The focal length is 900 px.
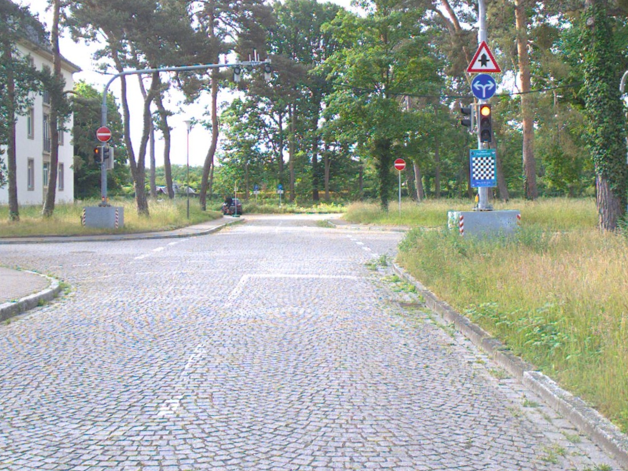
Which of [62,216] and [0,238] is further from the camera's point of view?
[62,216]

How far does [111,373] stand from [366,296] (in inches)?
265

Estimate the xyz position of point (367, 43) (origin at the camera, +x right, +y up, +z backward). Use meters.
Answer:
(3.00, 10.28, -50.06)

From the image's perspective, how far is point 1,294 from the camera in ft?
46.4

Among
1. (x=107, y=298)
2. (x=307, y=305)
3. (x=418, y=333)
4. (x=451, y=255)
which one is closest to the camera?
(x=418, y=333)

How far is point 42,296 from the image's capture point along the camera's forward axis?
1407cm

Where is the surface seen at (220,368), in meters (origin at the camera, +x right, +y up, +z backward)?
(-0.82, -1.11, -7.97)

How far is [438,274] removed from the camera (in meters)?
15.8

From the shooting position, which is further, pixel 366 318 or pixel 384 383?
pixel 366 318

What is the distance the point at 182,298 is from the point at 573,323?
7.01 meters

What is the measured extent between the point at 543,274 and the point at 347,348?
2.62 metres

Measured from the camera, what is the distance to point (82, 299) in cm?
1480

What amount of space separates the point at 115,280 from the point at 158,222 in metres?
25.2

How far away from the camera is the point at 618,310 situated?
23.9ft

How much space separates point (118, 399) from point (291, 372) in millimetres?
1658

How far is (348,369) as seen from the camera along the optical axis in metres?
8.13

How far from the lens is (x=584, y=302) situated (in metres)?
8.51

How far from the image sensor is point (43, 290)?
15071mm

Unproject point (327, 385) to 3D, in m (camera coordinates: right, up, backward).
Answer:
(0.11, -1.17, -7.45)

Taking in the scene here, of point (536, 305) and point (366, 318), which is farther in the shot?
point (366, 318)

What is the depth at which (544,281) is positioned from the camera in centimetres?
998

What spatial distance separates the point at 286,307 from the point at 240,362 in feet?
13.7

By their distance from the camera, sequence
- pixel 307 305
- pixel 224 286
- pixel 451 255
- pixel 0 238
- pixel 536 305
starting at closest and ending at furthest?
1. pixel 536 305
2. pixel 307 305
3. pixel 224 286
4. pixel 451 255
5. pixel 0 238
